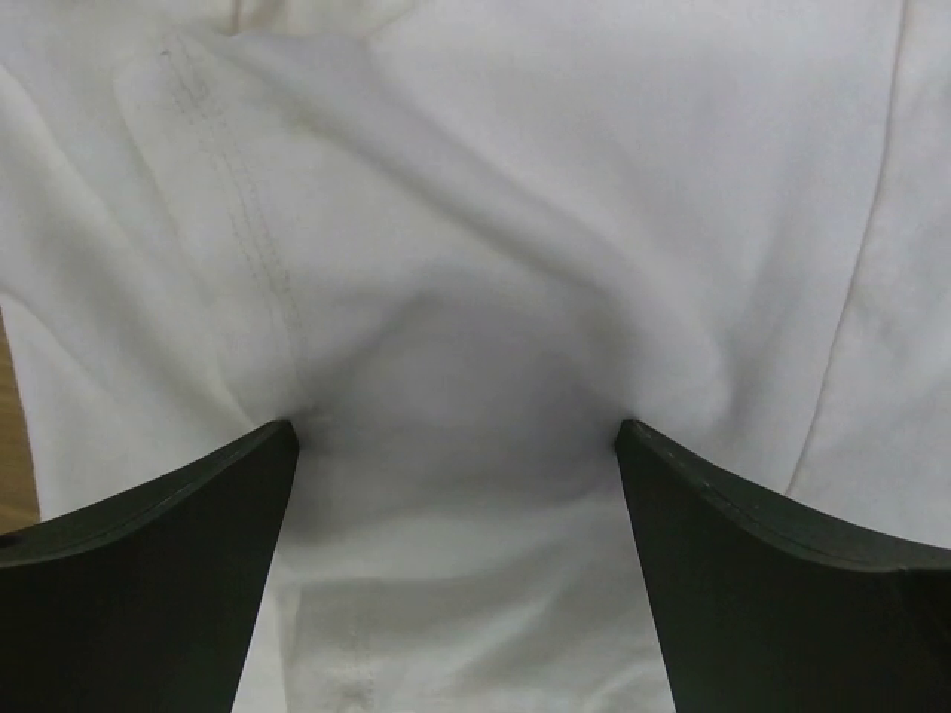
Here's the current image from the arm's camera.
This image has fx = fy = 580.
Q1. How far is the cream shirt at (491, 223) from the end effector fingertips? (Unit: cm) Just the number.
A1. 5.4

